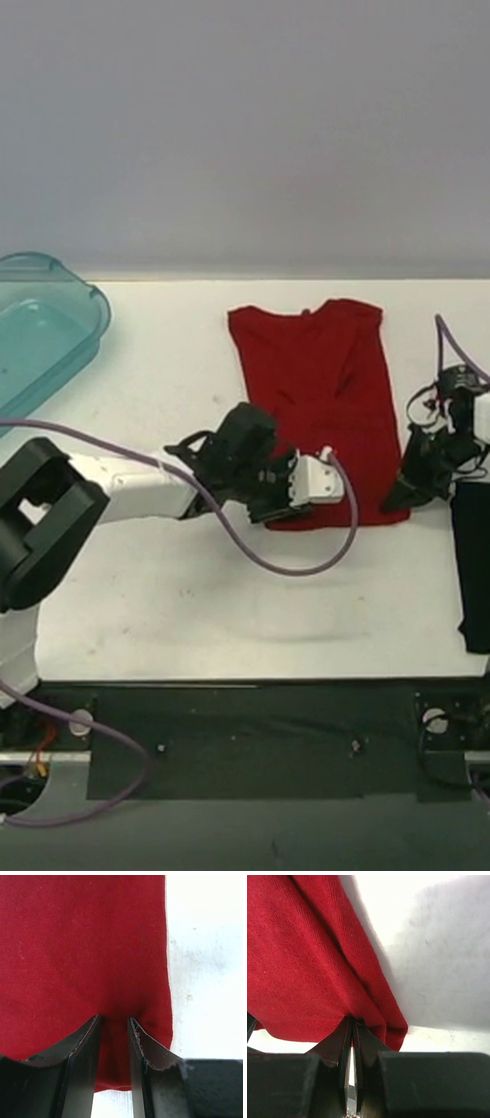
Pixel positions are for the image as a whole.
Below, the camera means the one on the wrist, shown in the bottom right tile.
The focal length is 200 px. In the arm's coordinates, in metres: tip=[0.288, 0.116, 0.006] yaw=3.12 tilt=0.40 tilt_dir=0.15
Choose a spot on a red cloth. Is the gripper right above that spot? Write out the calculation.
Red cloth: pixel (286, 961)
Spot straight below the gripper: (353, 1019)
Offset right in the picture ~ -0.041 m
Offset up in the picture ~ 0.047 m
Picture right, in the arm's axes = (cos(yaw), sin(yaw)) = (cos(3.12), sin(3.12)) = (-1.000, 0.022)
Picture up, in the arm's axes = (-sin(yaw), cos(yaw)) = (-0.022, -1.000)
Move = offset right * picture right + offset up * picture up = -0.041 * (-1.000, 0.022) + 0.047 * (-0.022, -1.000) = (0.040, -0.048) m
Goal = tip + move = (0.288, 0.116) + (0.040, -0.048) = (0.328, 0.068) m
Length of the move = sqrt(0.040**2 + (-0.048)**2) = 0.062 m
Lined up (within 0.02 m)? 0.062 >= 0.02, so no
